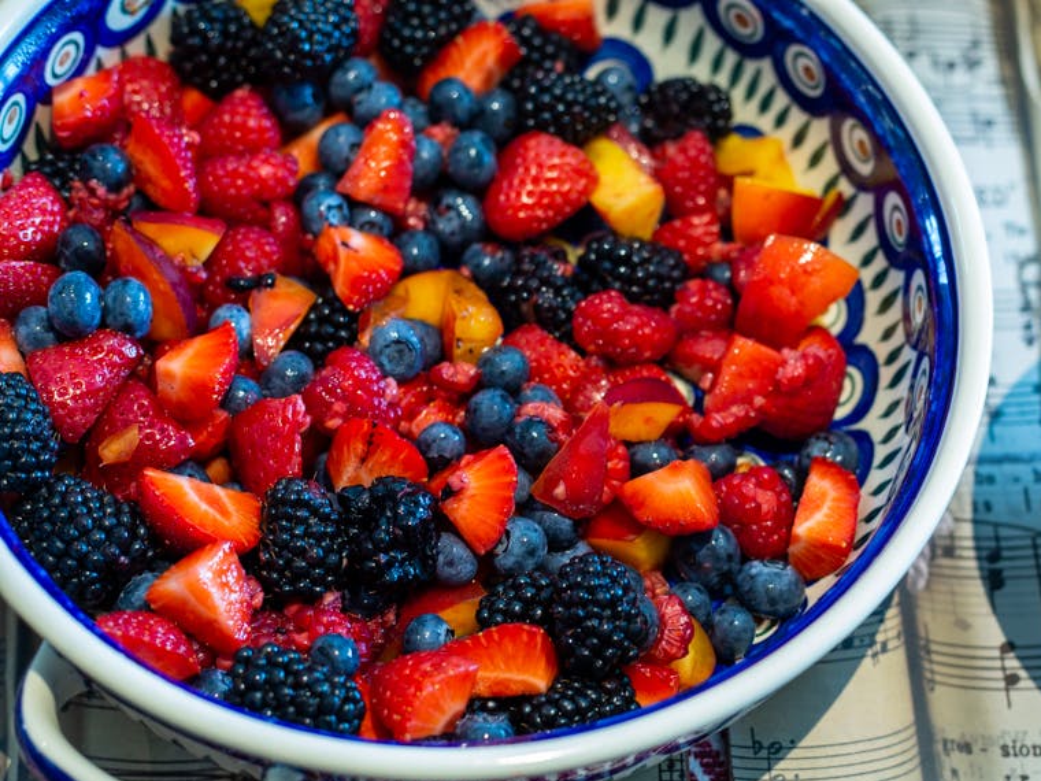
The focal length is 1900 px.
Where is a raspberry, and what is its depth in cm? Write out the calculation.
Position in the image: (622, 329)
Edges: (574, 317), (674, 343)
Size in the image = √((674 - 574)² + (343 - 317)²) = 103 px
Real size ≈ 2.3 cm
Depth = focal length × real size / size in the image = 1900 × 2.3 / 103 = 42.4 cm
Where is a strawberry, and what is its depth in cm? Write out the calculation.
Position in the image: (197, 511)
Edges: (139, 493), (260, 530)
Size in the image = √((260 - 139)² + (530 - 493)²) = 127 px
Real size ≈ 2.6 cm
Depth = focal length × real size / size in the image = 1900 × 2.6 / 127 = 38.9 cm
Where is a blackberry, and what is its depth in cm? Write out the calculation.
Position in the image: (82, 537)
Edges: (28, 493), (132, 576)
Size in the image = √((132 - 28)² + (576 - 493)²) = 133 px
Real size ≈ 2.6 cm
Depth = focal length × real size / size in the image = 1900 × 2.6 / 133 = 37.1 cm
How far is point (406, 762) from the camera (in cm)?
34.9
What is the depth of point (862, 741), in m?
0.428
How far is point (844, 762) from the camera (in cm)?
42.5
